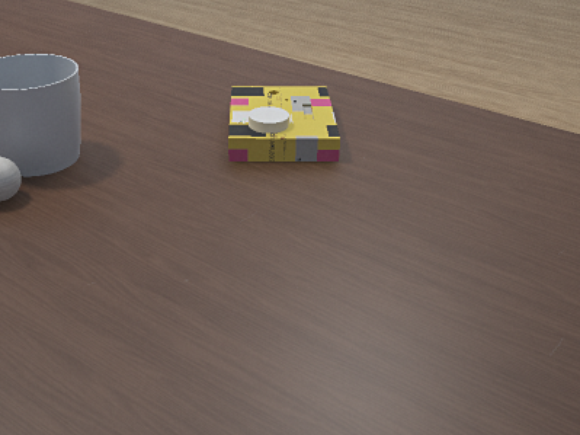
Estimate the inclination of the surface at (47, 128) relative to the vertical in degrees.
5°
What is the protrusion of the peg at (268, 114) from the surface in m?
0.011 m
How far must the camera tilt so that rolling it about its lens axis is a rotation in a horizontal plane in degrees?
58°
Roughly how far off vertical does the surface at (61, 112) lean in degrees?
4°
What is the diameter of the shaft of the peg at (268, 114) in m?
0.042 m
